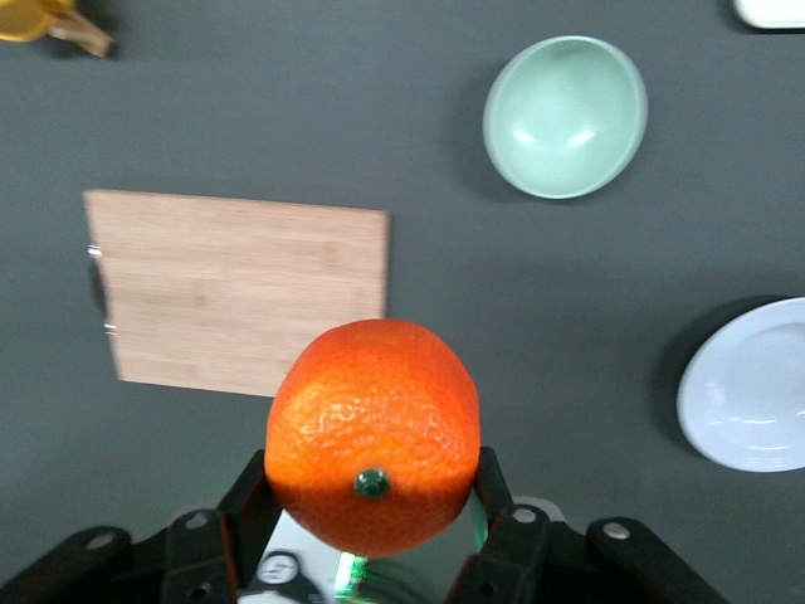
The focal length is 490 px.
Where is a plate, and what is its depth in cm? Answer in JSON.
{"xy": [747, 390], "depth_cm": 54.6}
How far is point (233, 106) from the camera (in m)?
0.495
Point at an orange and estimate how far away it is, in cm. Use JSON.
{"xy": [372, 434], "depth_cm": 12.5}
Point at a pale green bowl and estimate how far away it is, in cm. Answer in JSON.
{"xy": [567, 117], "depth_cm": 46.5}
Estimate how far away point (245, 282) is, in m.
0.551
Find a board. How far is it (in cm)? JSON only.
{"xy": [239, 290], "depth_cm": 55.5}
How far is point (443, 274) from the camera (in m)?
0.543
